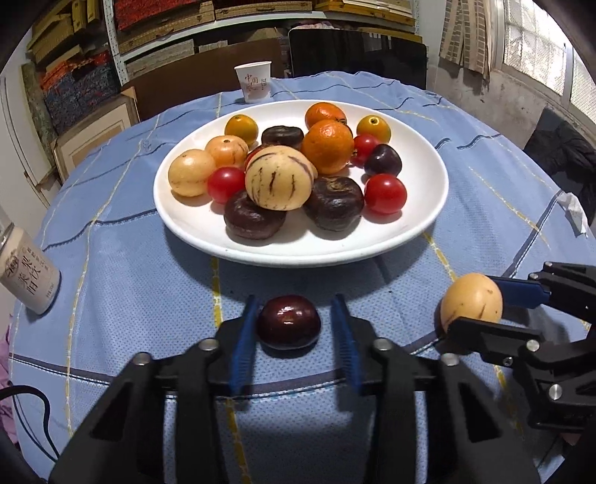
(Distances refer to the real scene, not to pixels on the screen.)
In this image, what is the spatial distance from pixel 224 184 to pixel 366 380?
14.6cm

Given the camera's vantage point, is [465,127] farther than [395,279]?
Yes

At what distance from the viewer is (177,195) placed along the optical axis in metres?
0.167

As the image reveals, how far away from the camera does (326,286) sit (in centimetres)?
13.7

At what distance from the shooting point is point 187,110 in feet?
1.344

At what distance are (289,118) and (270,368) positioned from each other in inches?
10.74

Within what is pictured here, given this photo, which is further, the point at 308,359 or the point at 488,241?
the point at 488,241

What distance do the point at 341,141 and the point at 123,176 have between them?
0.983 feet

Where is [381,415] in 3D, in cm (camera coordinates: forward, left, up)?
(4.6, -2.4, -4.6)

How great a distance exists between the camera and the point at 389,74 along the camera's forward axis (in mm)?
1064

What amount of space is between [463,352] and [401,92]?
1.715ft

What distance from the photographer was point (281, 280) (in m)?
0.141

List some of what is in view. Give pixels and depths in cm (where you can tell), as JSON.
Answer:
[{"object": "paper cup", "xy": [253, 82], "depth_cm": 34.9}, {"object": "white plate", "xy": [179, 223], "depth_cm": 12.9}, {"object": "blue tablecloth", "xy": [123, 261], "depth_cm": 15.5}, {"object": "dark red plum", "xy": [289, 321], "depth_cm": 9.9}, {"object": "can", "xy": [28, 277]}]

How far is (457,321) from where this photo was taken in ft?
0.293

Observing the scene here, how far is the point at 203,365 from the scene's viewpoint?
0.067 metres

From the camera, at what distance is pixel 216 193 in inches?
6.18

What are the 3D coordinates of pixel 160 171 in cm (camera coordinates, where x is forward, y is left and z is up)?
(16.6, 11.5, 6.3)
